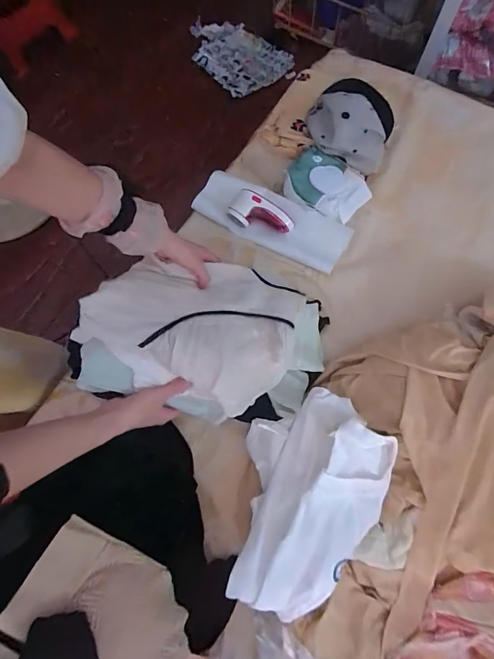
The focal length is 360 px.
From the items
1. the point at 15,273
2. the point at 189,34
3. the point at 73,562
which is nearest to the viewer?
the point at 73,562

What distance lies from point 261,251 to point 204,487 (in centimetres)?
43.5

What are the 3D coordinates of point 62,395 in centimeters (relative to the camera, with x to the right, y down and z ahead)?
(-32.1, 10.5, 71.5)

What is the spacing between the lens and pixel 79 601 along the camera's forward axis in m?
0.50

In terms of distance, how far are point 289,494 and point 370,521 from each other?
11.1cm

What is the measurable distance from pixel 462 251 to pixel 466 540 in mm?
527

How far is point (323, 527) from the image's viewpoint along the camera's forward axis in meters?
0.52

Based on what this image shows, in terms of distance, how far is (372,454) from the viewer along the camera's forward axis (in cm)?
52.1

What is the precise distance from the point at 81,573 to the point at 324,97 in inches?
36.25

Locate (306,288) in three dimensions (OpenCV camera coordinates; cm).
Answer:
(12.1, -8.8, 71.3)

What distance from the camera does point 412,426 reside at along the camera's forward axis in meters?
0.55

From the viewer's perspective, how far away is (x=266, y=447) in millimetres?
597

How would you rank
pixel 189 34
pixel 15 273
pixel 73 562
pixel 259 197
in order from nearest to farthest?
pixel 73 562
pixel 259 197
pixel 15 273
pixel 189 34

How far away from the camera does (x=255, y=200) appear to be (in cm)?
71.1

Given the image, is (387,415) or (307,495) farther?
(387,415)

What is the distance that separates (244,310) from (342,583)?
0.41 meters

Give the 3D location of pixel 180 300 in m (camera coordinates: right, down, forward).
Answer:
(-0.104, -0.055, 0.608)

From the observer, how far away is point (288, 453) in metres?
0.57

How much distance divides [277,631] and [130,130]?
63.02 inches

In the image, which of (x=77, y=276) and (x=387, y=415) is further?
(x=77, y=276)

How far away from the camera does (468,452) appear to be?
508 millimetres

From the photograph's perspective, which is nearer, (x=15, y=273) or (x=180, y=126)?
(x=15, y=273)

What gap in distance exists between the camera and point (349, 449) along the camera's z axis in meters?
0.52
